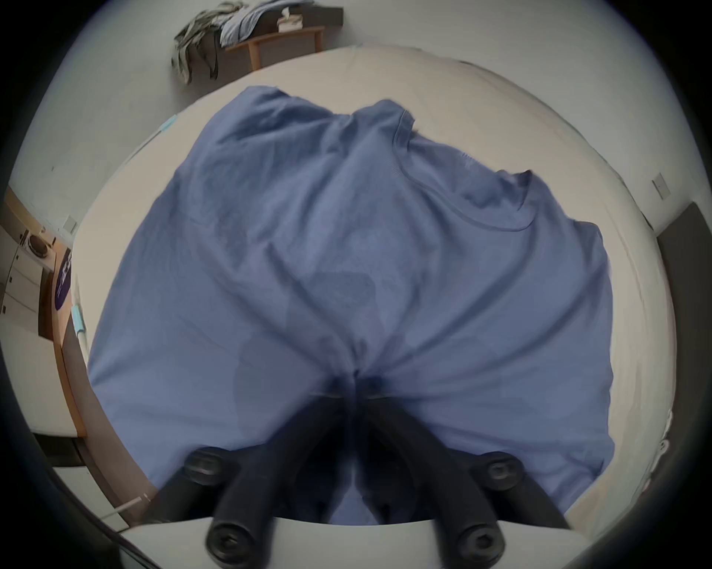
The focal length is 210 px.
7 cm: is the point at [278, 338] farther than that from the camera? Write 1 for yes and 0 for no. 1
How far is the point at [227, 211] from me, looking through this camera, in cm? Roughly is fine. Around 14 cm
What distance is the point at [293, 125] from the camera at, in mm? Around 167 mm
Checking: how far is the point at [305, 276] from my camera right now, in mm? Around 137 mm
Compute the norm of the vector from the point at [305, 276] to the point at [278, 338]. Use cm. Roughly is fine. Around 4 cm
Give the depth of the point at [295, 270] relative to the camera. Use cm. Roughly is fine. Around 14 cm
